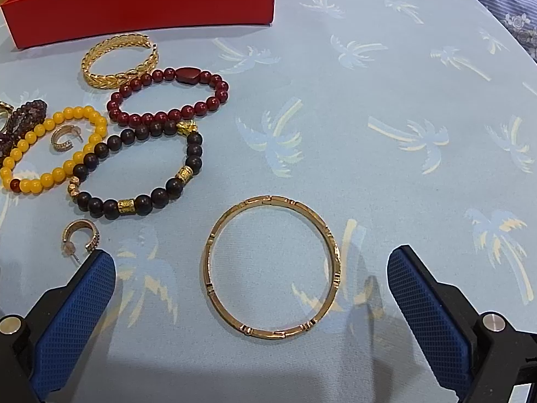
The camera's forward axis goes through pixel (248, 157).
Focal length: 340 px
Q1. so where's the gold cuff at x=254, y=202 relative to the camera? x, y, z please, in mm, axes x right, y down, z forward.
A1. 1, 19, 150

